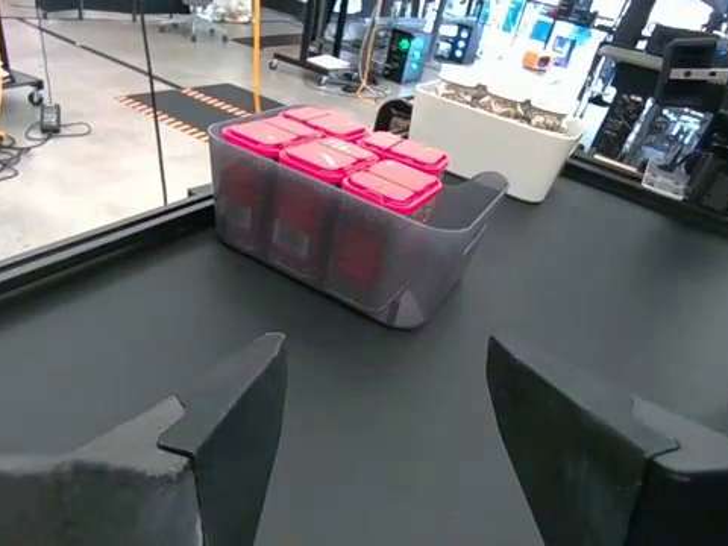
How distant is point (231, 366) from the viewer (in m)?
0.09

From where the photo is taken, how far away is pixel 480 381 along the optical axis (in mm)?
304

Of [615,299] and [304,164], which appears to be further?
[615,299]

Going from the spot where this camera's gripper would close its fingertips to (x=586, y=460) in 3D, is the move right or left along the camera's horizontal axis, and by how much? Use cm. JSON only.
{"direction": "right", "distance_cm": 2.7}

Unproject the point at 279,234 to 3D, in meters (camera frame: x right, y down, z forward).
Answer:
(-0.057, -0.026, 0.332)

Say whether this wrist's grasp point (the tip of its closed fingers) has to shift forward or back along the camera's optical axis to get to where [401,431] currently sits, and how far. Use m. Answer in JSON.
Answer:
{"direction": "forward", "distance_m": 0.147}

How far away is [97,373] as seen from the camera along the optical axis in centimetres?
24.4

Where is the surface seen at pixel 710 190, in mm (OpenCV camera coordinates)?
(433, -103, 629)

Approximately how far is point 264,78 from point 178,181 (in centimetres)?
216.3

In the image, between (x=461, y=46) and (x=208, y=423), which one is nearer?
(x=208, y=423)

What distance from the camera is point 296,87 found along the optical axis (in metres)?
4.06

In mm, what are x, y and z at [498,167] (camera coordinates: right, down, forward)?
(153, -120, 570)

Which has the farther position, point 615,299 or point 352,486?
point 615,299

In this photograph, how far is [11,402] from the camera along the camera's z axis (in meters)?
0.22

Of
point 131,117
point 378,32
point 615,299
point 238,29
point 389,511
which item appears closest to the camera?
point 389,511

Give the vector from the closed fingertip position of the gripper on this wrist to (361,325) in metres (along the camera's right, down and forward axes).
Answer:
(-0.007, 0.014, 0.215)

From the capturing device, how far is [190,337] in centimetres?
28.1

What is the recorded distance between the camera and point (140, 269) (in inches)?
12.69

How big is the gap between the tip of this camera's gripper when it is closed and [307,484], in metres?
0.14

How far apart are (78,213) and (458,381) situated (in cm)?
201.2

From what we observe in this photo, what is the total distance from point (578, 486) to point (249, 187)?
28.8 cm

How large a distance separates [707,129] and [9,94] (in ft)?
11.13

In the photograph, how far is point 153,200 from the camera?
2.10 meters

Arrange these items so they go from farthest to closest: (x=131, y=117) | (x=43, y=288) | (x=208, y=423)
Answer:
(x=131, y=117)
(x=43, y=288)
(x=208, y=423)

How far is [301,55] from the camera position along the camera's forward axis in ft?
14.83

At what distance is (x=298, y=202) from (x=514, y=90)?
379mm

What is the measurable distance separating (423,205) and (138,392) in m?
0.20
